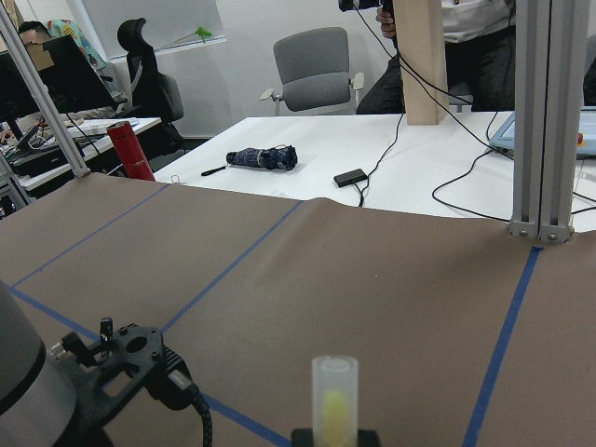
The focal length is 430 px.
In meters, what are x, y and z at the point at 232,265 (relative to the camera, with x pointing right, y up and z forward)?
(-0.104, -0.069, 0.678)

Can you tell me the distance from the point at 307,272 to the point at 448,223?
8.65 inches

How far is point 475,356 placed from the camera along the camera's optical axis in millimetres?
434

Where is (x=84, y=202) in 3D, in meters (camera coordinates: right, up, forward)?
(-0.538, 0.049, 1.080)

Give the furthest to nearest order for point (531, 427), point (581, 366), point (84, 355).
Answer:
point (581, 366) > point (531, 427) > point (84, 355)

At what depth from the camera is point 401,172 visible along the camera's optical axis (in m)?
1.03

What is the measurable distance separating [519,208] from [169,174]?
112.8cm

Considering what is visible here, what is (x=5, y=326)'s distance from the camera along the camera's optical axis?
230 millimetres

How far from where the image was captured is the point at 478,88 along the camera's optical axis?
4.387ft

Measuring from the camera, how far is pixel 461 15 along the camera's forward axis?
4.595 ft

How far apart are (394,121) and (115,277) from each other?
943 millimetres

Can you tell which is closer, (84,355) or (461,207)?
(84,355)

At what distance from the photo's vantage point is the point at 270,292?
0.60 metres

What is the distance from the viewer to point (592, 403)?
367 mm

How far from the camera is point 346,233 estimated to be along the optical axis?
679 mm

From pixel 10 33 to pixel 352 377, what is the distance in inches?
50.17

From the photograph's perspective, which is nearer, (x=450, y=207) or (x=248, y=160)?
(x=450, y=207)

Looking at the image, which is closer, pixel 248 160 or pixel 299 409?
pixel 299 409

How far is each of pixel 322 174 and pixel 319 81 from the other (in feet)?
5.24

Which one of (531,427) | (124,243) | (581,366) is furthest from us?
(124,243)

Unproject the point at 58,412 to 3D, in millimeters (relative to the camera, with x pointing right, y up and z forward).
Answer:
(-137, -109, 245)

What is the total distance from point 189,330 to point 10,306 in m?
0.35

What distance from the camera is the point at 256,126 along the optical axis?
5.369 ft
